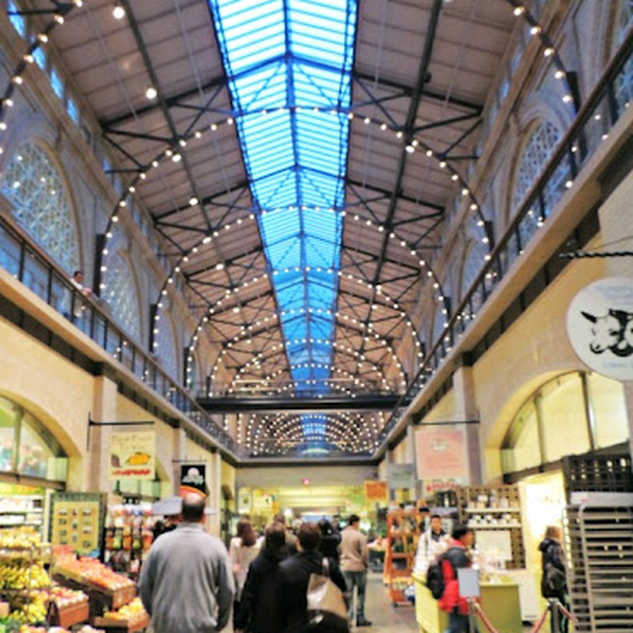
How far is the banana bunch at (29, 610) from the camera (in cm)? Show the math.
Edges: (9, 611), (47, 611)
Real size ~ 37.3 cm
Apparent size = 47 - 9 = 38 px
Focal length ~ 780 px
Distance from the camera = focal length * real size / apparent size = 780 * 37.3 / 38 = 765.6 cm
